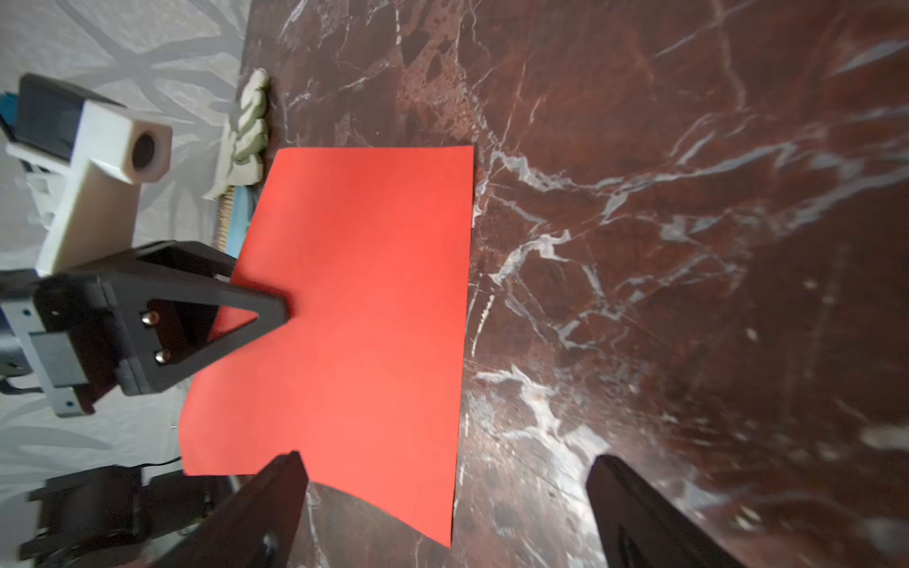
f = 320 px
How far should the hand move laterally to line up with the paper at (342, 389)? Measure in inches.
Left 2.5in
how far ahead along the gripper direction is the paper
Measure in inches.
3.4in
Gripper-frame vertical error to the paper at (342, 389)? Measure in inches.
Down 2.1in
